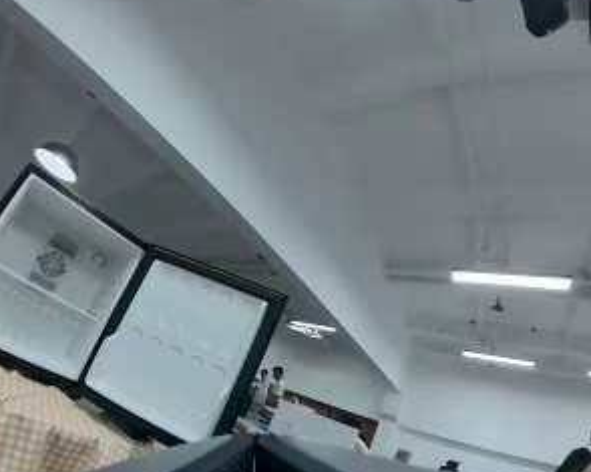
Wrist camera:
(1) is the camera less than 4 m away from pixel (276,155)
Solution: Yes.
(2) Say how much deeper pixel (485,346) sits than pixel (127,185).
Solution: ~1.40 m.
(3) Which sits in front relative to the camera, pixel (336,39) or pixel (511,370)?
Solution: Pixel (336,39).
(4) closer to camera: pixel (517,179) or pixel (479,233)?
Solution: Pixel (517,179).
(5) How much is the distance from pixel (479,233) to pixel (127,185)?
Solution: ~4.70 m.
